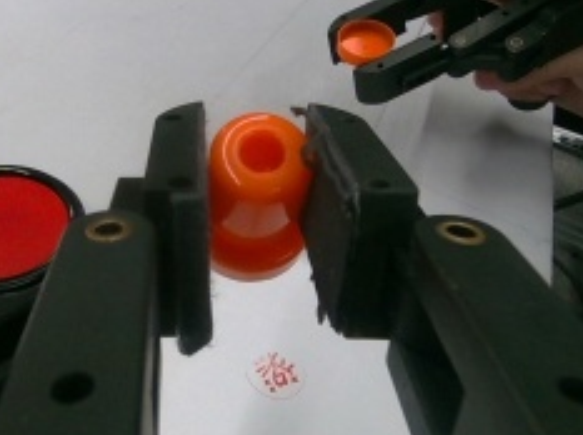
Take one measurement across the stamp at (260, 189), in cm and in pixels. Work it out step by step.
Actual size: about 3.2 cm
Edge pixels: (260, 113), (260, 278)
Size in pixels = 278 - 113 = 165 px
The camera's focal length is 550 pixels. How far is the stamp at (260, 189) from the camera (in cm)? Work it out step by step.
Depth = focal length * actual size / size in pixels = 550 * 3.2 / 165 = 10.7 cm
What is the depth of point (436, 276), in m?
0.07
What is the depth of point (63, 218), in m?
0.23
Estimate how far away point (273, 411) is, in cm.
19.7
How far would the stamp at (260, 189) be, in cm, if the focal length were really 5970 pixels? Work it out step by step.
Depth = focal length * actual size / size in pixels = 5970 * 3.2 / 165 = 115.8 cm
